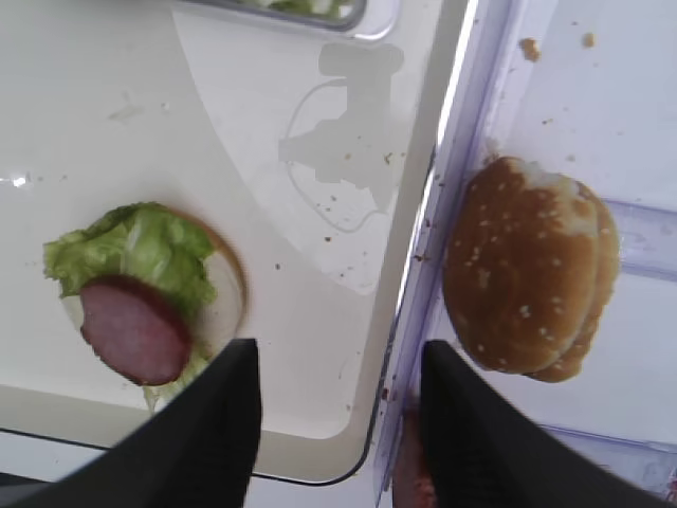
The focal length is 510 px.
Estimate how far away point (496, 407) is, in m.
0.087
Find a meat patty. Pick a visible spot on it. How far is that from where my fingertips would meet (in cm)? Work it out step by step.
Where the fingertips would meet: at (340, 380), depth ~ 11.9 cm
Meat patty: at (132, 328), depth ~ 23.7 cm
Forward = object depth - fingertip depth = 23.7 - 11.9 = 11.8 cm
Right of the fingertips ~ -9.5 cm
Down from the fingertips ~ 0.9 cm
Total distance = sqrt(forward**2 + right**2 + down**2) = sqrt(11.8**2 + (-9.5)**2 + 0.9**2) = 15.2 cm
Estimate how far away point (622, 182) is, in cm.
24.6
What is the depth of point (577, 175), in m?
0.246
